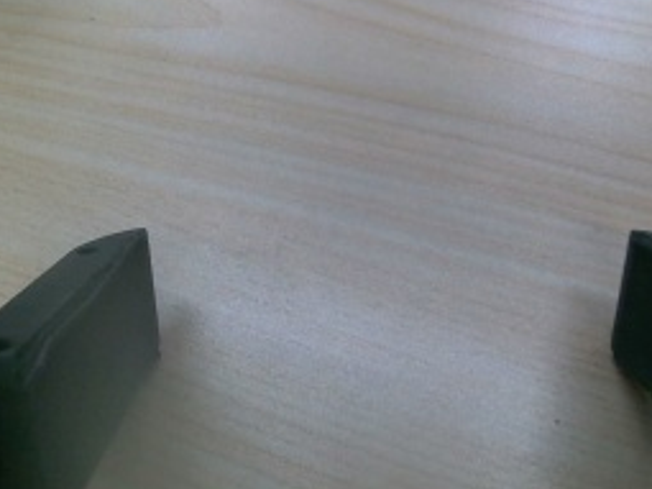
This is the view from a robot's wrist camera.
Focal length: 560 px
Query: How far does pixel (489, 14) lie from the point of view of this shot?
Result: Roughly 167 millimeters
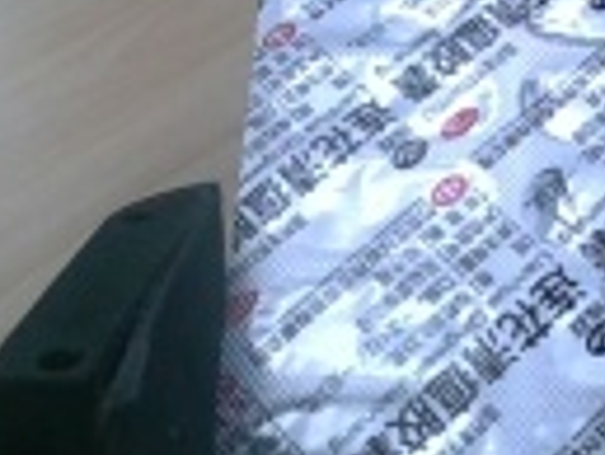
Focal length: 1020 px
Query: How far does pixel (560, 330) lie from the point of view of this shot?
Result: Roughly 95 millimeters
